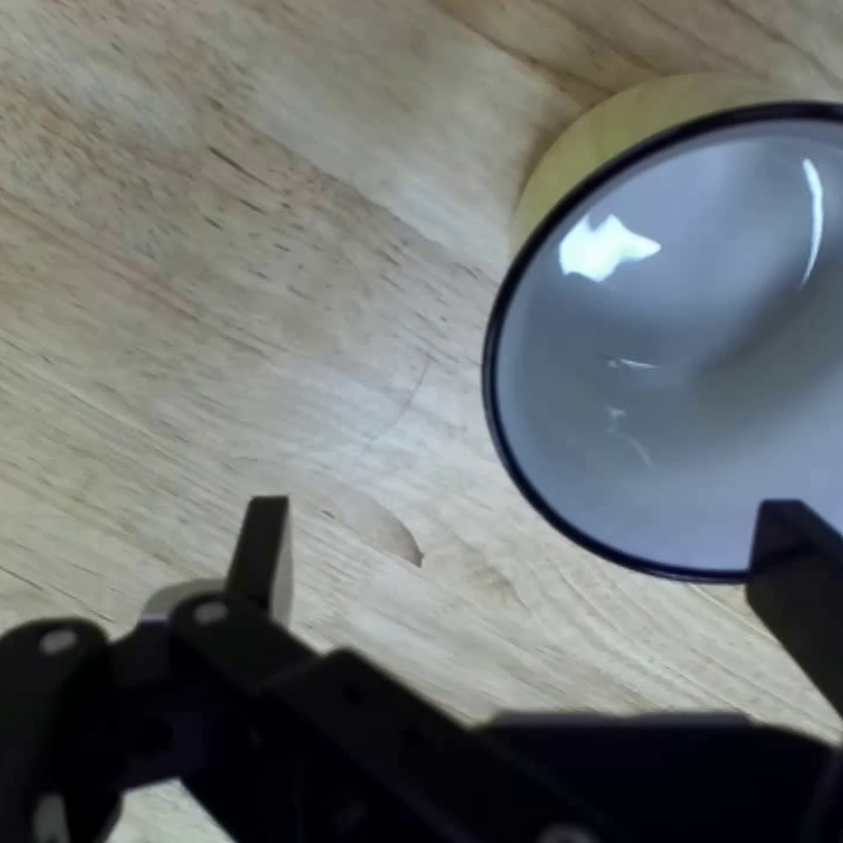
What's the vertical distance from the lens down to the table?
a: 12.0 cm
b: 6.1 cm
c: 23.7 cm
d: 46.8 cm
c: 23.7 cm

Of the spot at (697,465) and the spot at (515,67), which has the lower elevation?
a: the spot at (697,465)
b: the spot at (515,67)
b: the spot at (515,67)

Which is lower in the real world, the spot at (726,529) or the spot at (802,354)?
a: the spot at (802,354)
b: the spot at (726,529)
a: the spot at (802,354)

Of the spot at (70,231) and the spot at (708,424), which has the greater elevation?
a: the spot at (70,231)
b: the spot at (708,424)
b: the spot at (708,424)

